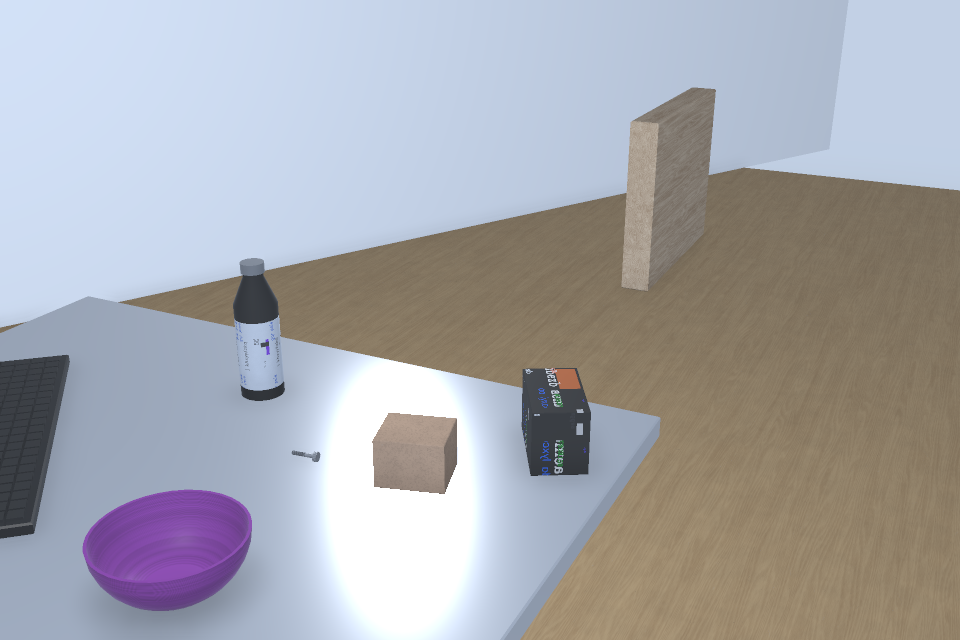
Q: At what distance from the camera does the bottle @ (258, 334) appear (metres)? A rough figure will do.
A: 1.3 m
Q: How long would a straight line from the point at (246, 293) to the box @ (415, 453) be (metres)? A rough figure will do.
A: 0.3 m
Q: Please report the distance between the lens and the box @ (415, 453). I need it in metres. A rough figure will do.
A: 1.1 m
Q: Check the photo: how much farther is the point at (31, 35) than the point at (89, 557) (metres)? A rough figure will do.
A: 2.2 m
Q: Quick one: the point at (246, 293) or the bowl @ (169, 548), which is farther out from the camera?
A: the point at (246, 293)
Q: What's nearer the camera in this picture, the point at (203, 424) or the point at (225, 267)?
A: the point at (203, 424)
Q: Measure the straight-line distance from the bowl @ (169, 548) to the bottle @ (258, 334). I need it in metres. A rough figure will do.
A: 0.4 m
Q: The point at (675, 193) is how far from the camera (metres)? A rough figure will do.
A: 3.8 m
